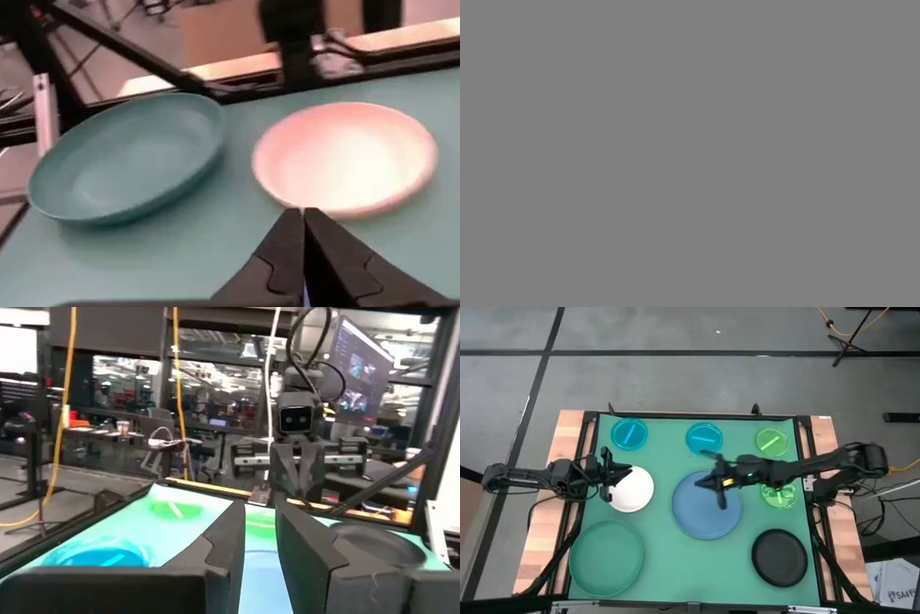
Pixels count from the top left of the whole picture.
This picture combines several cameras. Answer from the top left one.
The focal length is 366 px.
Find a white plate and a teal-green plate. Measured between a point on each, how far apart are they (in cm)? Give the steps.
White plate: pixel (346, 156), depth ~ 40.8 cm
Teal-green plate: pixel (124, 154), depth ~ 50.9 cm
Difference in the image plane ~ 28.7 cm
Depth difference = 50.9 - 40.8 = 10.1 cm
Total distance = sqrt(difference in the image plane**2 + depth difference**2) = sqrt(28.7**2 + 10.1**2) = 30.4 cm
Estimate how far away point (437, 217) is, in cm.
32.2
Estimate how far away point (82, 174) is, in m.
0.495
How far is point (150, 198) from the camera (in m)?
0.374
